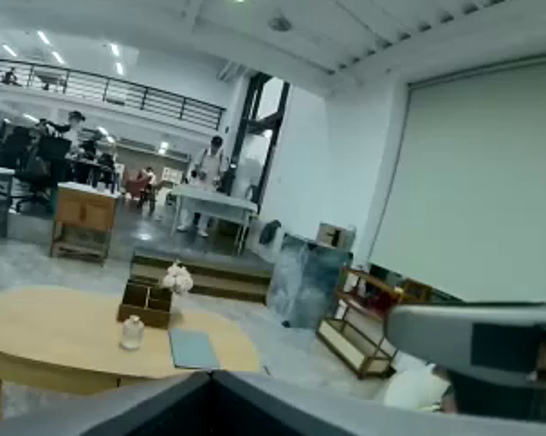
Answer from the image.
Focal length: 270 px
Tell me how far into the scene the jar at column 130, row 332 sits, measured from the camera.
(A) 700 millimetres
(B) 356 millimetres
(A) 700 millimetres
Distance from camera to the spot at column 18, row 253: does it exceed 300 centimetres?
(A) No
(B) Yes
(A) No
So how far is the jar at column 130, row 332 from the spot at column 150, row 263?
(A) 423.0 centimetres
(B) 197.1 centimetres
(B) 197.1 centimetres
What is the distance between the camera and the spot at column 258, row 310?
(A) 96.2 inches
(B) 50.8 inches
(A) 96.2 inches
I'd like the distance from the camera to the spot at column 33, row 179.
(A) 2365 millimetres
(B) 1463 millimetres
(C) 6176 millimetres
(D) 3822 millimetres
(A) 2365 millimetres
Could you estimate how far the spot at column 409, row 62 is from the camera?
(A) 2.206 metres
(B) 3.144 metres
(A) 2.206 metres
